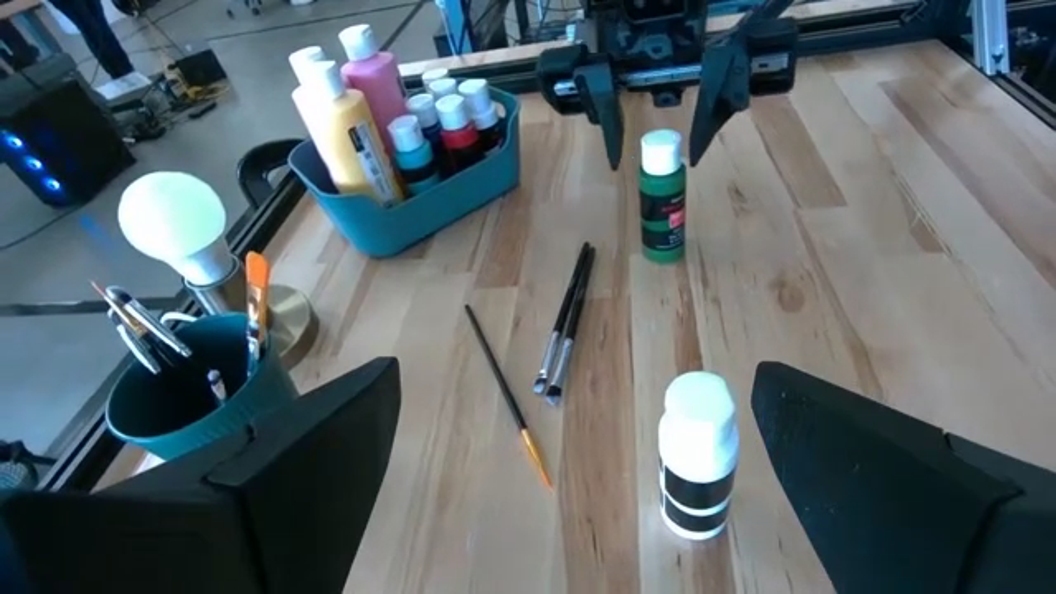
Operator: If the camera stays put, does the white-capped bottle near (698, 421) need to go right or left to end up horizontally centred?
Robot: Left.
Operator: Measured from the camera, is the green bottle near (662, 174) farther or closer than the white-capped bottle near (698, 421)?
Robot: Farther.
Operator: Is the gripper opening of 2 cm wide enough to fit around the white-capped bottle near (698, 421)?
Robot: No.
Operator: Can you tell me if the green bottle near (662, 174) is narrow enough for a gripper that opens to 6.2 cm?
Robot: Yes.
